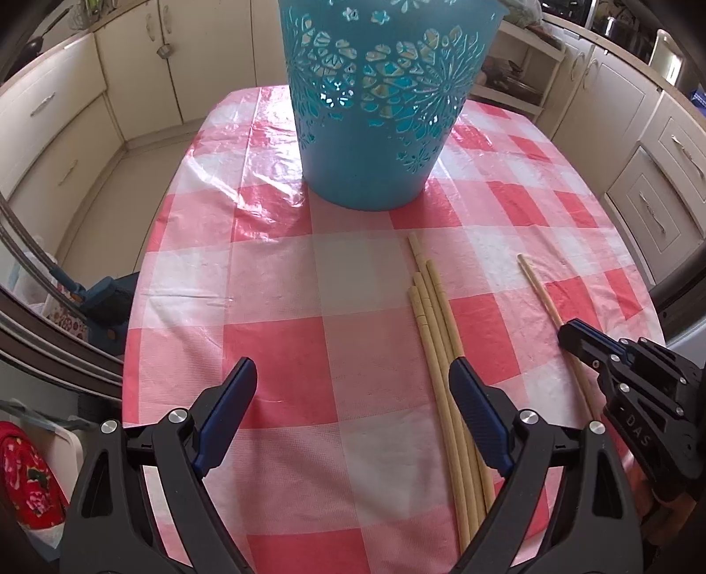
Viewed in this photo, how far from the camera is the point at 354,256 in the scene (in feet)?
0.543

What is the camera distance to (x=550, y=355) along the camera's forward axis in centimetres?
14.0

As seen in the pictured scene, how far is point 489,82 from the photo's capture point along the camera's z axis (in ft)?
2.143

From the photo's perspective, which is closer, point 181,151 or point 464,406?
point 464,406

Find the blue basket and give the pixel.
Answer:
(375, 132)

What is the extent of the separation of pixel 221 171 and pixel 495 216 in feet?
0.765

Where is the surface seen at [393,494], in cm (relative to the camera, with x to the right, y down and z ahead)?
(2.0, 9.8, 9.9)

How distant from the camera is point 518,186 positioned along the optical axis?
0.227 meters

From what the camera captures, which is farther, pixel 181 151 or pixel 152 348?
pixel 181 151

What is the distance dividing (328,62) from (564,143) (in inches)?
41.54

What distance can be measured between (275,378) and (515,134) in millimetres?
416

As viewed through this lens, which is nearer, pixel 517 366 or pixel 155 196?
pixel 517 366

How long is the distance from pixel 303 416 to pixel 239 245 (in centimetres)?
10.9

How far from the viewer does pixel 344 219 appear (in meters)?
0.180

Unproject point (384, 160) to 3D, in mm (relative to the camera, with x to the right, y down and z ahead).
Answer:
(19, -73, 145)

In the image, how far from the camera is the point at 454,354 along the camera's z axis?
137 mm

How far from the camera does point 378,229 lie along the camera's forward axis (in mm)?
179

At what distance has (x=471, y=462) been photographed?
0.350ft
